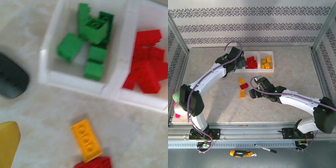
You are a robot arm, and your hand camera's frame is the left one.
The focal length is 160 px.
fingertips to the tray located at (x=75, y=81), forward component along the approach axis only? 15.3 cm
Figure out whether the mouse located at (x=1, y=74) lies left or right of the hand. Left
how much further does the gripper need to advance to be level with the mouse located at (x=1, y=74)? 15.1 cm
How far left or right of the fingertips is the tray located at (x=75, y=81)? Left: 3.5 cm
